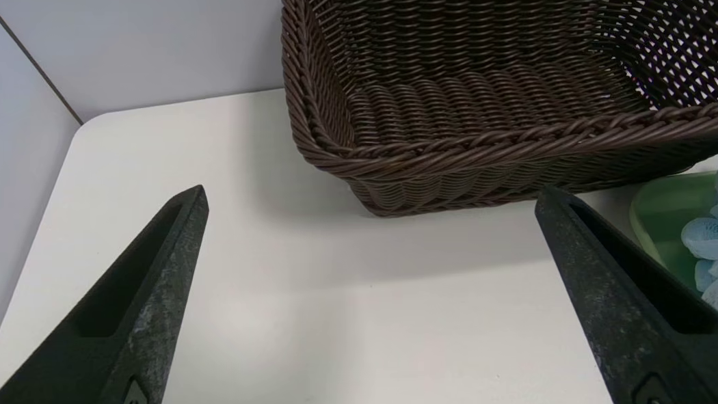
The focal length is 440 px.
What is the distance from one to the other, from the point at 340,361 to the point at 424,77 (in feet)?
0.81

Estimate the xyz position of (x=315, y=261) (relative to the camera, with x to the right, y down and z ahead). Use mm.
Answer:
(-30, 41, 299)

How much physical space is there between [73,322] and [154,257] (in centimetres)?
2.0

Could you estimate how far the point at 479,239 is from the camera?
300 millimetres

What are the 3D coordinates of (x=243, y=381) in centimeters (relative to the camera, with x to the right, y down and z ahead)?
(-6.8, 10.7, 25.5)

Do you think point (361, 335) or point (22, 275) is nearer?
point (361, 335)

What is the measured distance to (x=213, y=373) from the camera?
258 mm

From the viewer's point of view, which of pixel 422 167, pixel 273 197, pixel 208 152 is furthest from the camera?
pixel 208 152

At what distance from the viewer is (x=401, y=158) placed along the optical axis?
0.708 feet

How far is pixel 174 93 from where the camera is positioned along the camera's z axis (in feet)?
1.32

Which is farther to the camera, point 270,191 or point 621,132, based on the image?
point 270,191

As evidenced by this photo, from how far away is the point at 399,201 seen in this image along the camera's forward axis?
0.946ft

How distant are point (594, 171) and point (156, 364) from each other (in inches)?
11.04

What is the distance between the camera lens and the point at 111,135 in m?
0.39

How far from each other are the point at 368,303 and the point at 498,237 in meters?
0.10

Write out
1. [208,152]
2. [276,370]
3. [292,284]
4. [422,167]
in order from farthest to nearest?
1. [208,152]
2. [292,284]
3. [276,370]
4. [422,167]

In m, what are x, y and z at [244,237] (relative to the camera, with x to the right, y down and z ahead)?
(-0.083, 0.026, 0.314)

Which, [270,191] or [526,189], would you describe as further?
[270,191]

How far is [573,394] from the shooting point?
241mm

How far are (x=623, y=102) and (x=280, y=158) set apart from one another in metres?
0.27

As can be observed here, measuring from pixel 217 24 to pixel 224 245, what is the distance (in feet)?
0.60

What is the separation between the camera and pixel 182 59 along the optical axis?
14.83 inches

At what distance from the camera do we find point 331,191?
332mm
